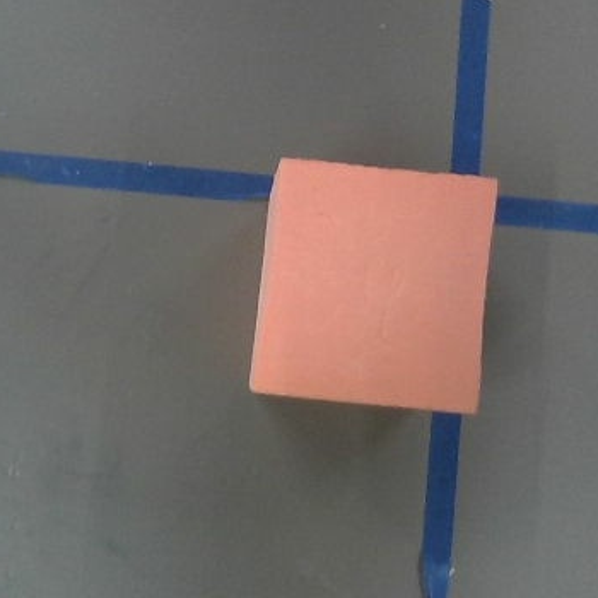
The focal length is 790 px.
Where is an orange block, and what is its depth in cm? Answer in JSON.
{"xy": [376, 253], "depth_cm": 21.0}
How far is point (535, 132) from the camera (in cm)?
27.0
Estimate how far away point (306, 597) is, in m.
0.266
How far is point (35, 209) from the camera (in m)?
0.268
